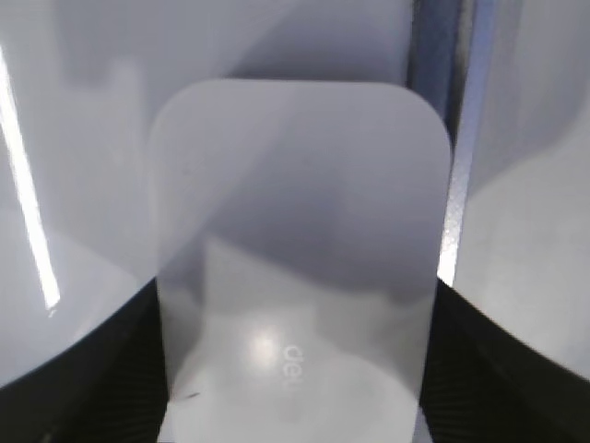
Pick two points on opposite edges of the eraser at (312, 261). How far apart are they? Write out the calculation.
True size ≈ 5.7 cm
Edge pixels: (162, 261), (437, 261)
Apparent size = 437 - 162 = 275 px
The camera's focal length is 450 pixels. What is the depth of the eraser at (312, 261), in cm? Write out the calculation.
Depth = focal length · true size / apparent size = 450 · 5.7 / 275 = 9.3 cm
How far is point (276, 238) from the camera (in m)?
0.093
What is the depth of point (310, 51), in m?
0.110
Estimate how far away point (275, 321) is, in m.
0.099
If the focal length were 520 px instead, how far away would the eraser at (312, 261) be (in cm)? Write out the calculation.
Depth = focal length · true size / apparent size = 520 · 5.7 / 275 = 10.8 cm
